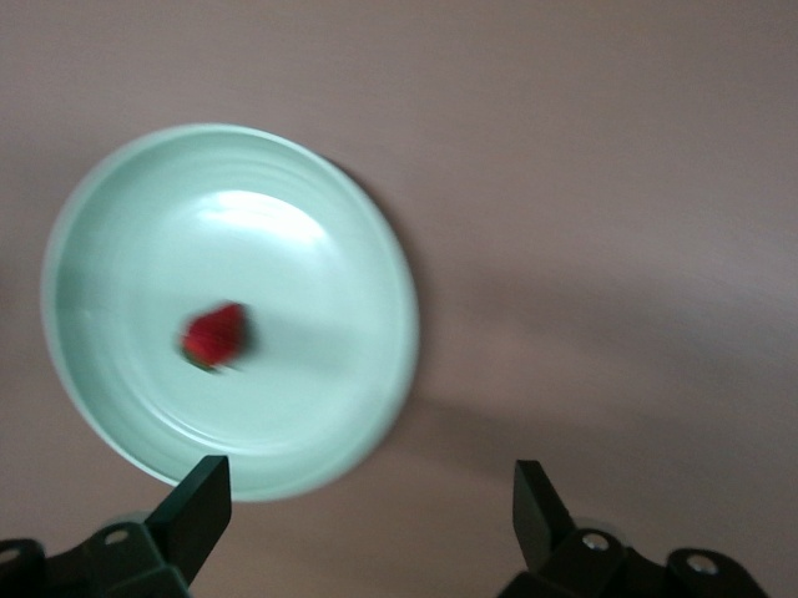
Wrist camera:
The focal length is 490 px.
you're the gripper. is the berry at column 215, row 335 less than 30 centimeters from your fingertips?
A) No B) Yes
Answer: B)
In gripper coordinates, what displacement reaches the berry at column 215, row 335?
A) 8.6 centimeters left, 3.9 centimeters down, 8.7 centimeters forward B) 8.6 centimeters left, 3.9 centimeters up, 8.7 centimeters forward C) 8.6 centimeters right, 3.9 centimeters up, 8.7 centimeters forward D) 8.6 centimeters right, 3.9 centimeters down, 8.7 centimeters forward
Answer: B)
